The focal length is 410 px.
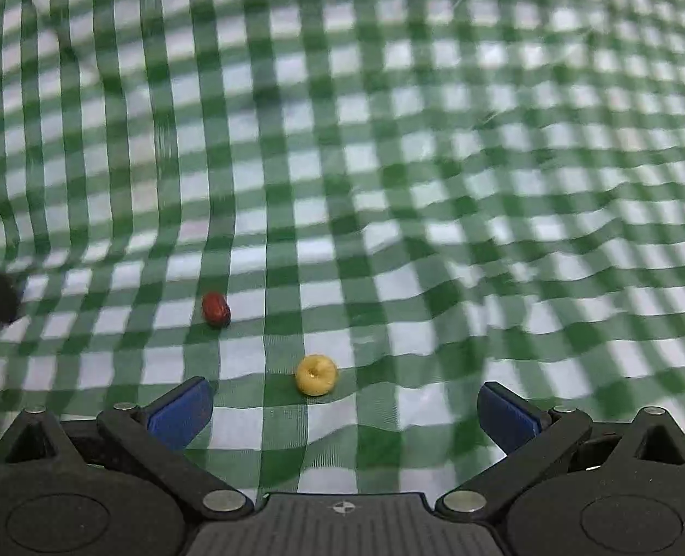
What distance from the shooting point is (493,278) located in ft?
1.03

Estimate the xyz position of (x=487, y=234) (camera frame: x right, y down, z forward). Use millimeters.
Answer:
(135, -41, 363)

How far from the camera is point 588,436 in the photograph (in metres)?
0.08

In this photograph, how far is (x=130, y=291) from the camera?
34.2 cm

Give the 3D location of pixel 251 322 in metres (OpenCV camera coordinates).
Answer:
(-0.069, 0.034, 0.305)

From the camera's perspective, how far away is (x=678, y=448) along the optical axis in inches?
2.34

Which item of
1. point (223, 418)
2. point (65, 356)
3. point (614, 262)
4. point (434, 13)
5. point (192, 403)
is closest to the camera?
point (192, 403)

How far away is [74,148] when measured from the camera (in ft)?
1.31

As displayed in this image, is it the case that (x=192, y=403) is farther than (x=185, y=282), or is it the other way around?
(x=185, y=282)

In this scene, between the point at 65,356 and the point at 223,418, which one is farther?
the point at 65,356

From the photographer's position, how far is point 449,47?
419mm

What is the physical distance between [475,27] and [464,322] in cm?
37.2

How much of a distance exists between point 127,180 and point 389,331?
0.35 metres

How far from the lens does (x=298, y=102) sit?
0.43m

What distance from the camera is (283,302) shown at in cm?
32.0

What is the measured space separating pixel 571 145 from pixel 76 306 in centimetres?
56.3

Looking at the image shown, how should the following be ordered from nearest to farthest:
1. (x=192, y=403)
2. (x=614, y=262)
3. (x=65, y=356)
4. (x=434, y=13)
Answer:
(x=192, y=403) < (x=65, y=356) < (x=614, y=262) < (x=434, y=13)

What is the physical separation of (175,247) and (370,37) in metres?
0.32

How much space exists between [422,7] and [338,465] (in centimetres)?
47.7

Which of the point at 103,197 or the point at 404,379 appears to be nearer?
the point at 404,379

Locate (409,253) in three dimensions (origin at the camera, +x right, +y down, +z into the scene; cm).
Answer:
(5.7, -2.1, 34.7)

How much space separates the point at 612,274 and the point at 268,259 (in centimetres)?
31.4

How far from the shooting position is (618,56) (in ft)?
1.35
